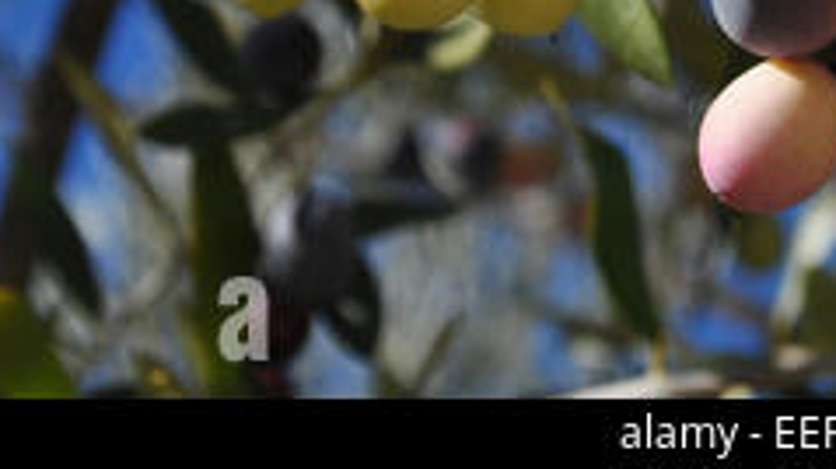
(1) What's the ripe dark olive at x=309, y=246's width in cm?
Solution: ~1.3 centimetres
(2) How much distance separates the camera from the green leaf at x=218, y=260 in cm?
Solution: ~35.8 centimetres
